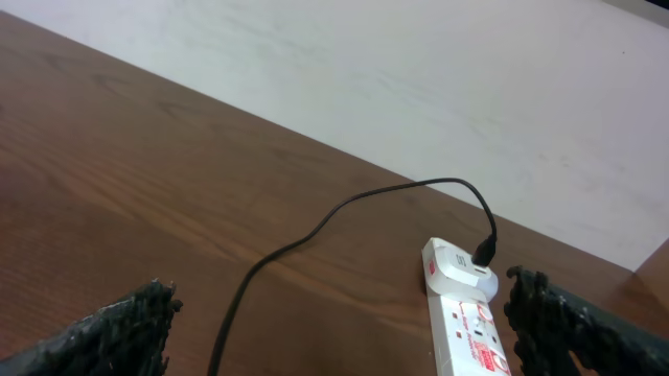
pre-approach end effector alignment for the socket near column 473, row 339 (mm) = 124 right, then 175 down
forward TCP travel left to the socket (mm) = 143
